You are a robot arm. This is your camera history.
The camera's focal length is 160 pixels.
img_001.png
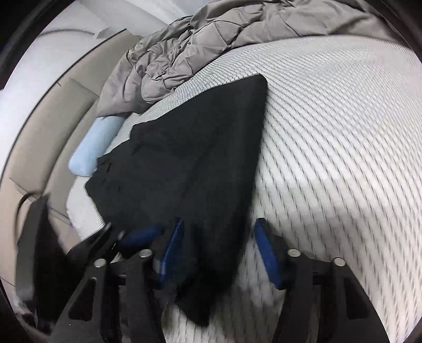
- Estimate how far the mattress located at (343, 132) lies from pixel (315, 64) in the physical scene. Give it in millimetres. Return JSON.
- {"answer_mm": 183}
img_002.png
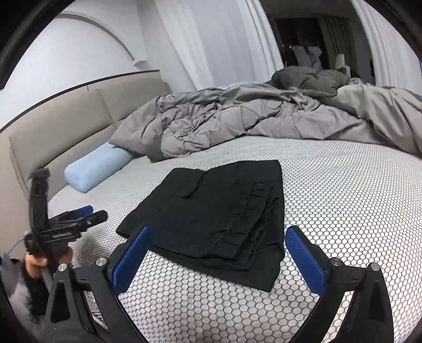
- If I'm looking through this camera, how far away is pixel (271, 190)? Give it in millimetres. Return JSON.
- {"answer_mm": 289}
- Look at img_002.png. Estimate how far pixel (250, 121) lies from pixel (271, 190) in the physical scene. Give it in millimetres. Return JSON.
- {"answer_mm": 476}
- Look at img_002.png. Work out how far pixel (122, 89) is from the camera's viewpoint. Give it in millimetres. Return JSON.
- {"answer_mm": 1325}
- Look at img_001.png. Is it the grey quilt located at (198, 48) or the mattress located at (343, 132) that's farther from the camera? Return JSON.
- {"answer": "grey quilt"}
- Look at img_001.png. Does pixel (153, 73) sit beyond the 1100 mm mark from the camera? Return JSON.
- {"answer": false}
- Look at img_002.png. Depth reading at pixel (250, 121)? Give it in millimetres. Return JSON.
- {"answer_mm": 672}
